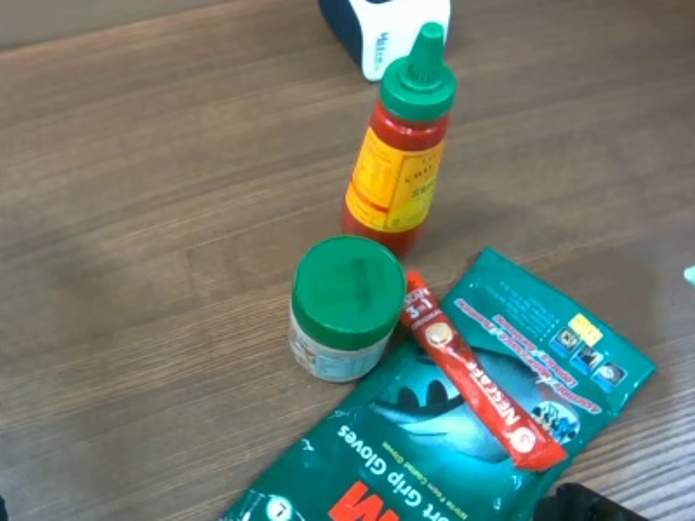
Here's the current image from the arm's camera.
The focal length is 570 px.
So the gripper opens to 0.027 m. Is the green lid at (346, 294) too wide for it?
yep
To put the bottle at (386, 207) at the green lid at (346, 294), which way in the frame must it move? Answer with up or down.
down
